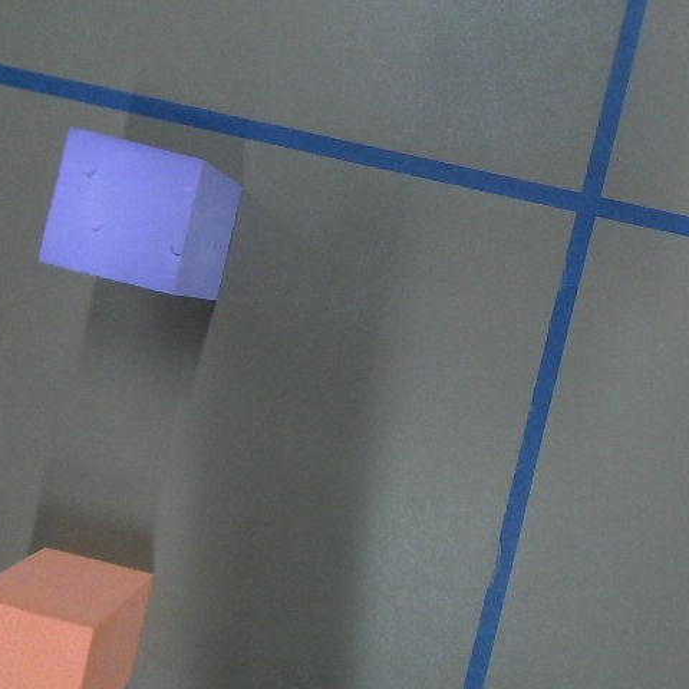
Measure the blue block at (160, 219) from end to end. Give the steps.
True size ~ 8.1 cm
Endpoints: (53, 194), (230, 236)
Size in the image = sqrt((230 - 53)**2 + (236 - 194)**2) = 182 px
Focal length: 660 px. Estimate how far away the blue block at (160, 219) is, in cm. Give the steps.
Distance from the camera = focal length * true size / size in the image = 660 * 8.1 / 182 = 29.4 cm
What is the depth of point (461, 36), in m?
0.342
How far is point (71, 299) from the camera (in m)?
0.349
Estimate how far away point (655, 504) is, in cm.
34.6
